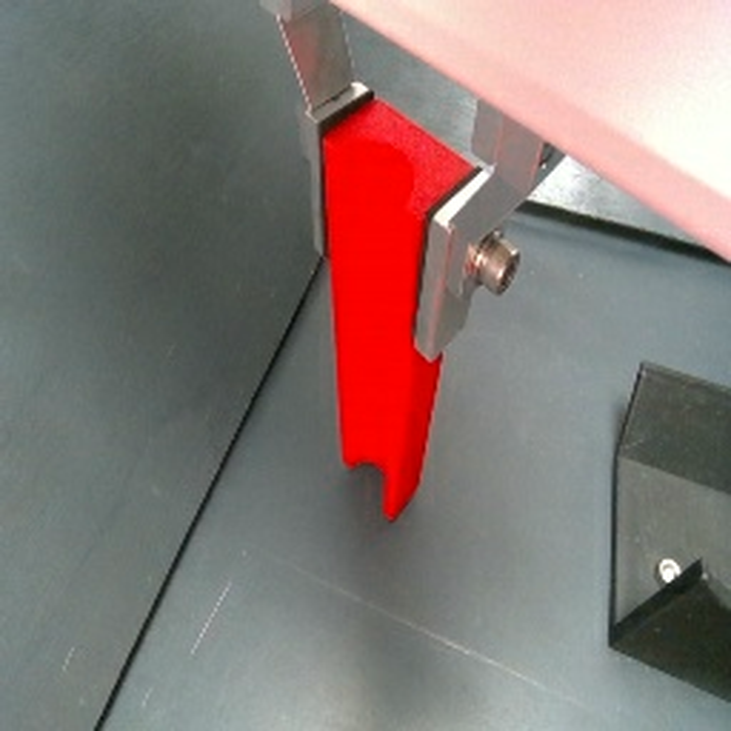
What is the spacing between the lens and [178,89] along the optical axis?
0.865ft

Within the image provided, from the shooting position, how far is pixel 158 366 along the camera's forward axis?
0.234 m

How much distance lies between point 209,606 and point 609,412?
240mm

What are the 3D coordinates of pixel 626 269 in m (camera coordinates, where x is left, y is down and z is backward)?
(-0.194, -0.053, -0.319)

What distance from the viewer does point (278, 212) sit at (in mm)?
303

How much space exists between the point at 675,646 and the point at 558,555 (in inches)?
2.16

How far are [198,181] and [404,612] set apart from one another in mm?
214

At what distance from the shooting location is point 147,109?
0.816ft

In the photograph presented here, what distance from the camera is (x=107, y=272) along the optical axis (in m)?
0.223

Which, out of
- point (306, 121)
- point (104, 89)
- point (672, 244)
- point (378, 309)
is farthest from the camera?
point (672, 244)

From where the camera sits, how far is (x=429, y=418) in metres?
0.210

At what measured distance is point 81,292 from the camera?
0.701 feet

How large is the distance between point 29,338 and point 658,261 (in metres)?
0.388

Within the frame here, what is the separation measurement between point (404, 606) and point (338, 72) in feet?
0.590

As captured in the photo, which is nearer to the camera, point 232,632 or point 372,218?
point 372,218

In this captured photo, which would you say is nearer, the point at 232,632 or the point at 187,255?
the point at 232,632

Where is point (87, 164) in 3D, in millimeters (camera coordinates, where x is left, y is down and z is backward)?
(136, -77, -223)

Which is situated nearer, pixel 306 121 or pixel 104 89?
pixel 306 121

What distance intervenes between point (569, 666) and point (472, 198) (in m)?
0.176

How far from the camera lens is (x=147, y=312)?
23.4cm

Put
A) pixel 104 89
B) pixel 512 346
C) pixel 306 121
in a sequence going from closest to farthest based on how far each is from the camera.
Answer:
1. pixel 306 121
2. pixel 104 89
3. pixel 512 346

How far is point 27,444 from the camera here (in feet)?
0.626

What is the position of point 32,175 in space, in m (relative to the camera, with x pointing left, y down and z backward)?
(0.151, -0.068, -0.206)
